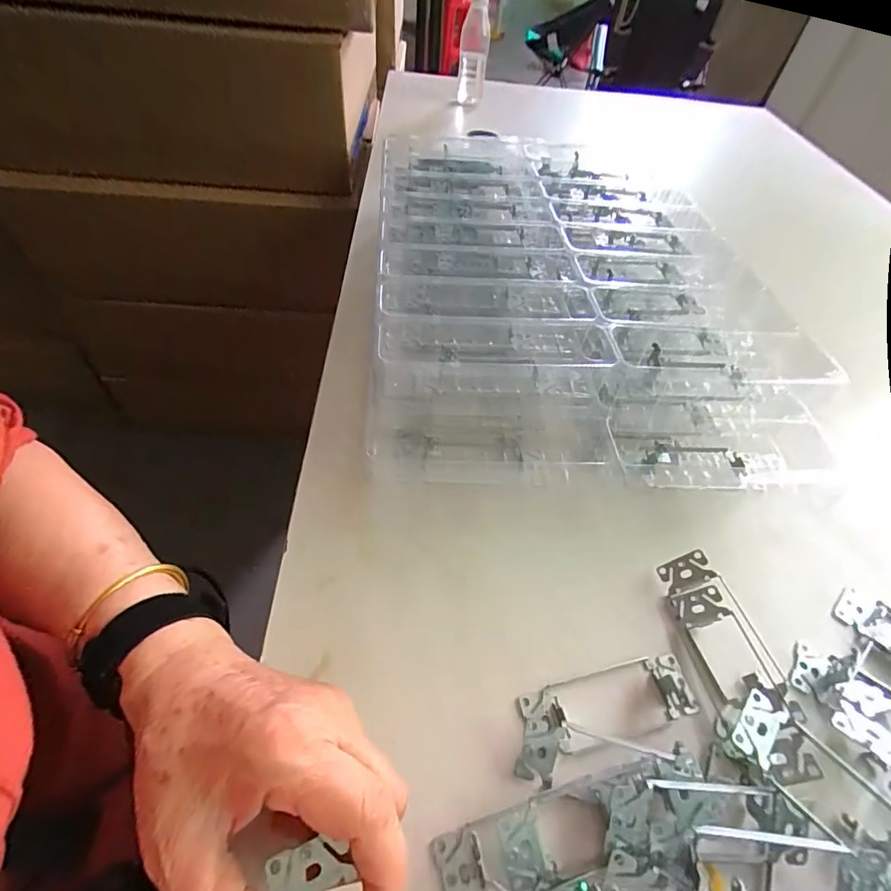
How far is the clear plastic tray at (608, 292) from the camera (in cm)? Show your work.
Edges: (371, 379), (848, 379)
True span ≈ 45.2 cm
Span in the image = 848 - 371 = 477 px
Focal length ≈ 460 px
Distance = focal length × true span / span in the image = 460 × 45.2 / 477 = 43.6 cm
